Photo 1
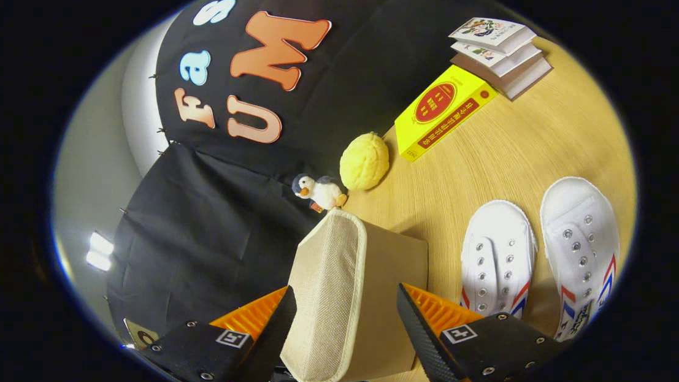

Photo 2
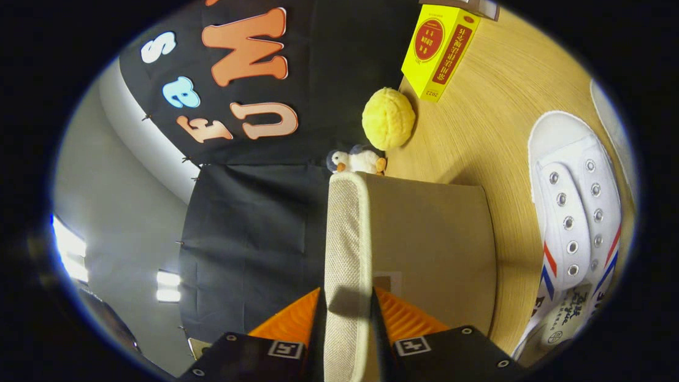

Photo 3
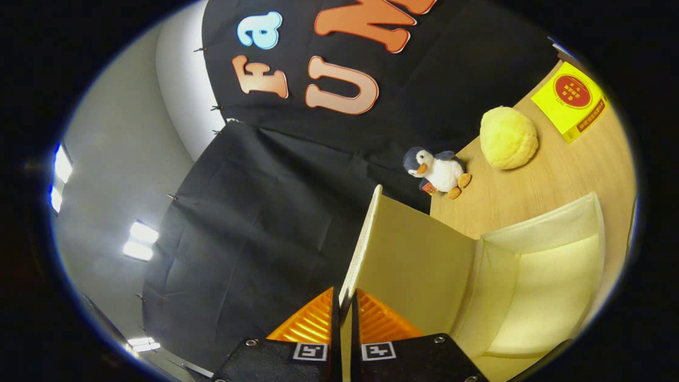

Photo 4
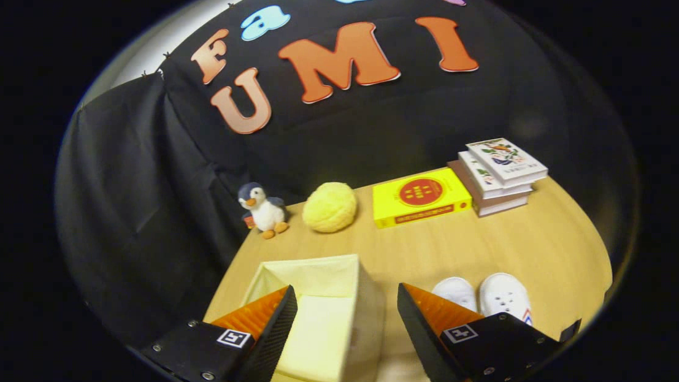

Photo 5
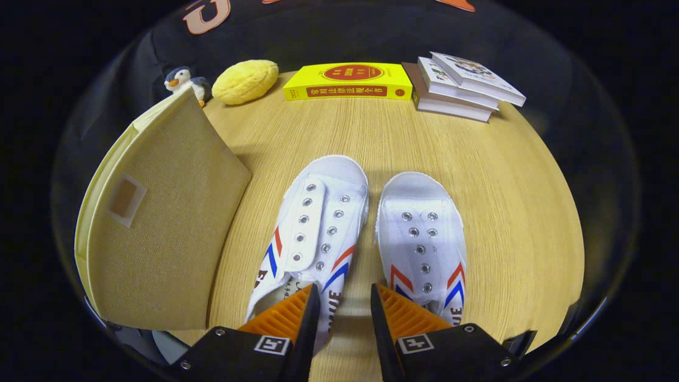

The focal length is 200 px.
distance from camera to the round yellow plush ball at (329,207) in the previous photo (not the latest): 54.0 centimeters
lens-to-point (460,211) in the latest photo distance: 21.1 centimeters
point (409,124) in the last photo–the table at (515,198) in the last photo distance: 22.2 centimeters
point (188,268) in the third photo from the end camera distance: 71.6 centimeters
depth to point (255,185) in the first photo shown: 120.0 centimeters
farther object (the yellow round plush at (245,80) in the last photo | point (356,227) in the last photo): the yellow round plush at (245,80) in the last photo
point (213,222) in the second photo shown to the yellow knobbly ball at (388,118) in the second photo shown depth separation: 71.1 centimeters
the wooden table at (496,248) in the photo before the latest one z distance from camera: 31.5 centimeters
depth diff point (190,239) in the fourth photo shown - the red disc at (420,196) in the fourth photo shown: 33.2 centimeters
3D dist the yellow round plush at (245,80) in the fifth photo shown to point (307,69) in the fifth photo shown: 17.0 centimeters
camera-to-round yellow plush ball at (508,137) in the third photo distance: 29.9 centimeters
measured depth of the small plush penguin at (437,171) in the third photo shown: 57.2 centimeters
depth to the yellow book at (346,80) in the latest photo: 36.3 centimeters
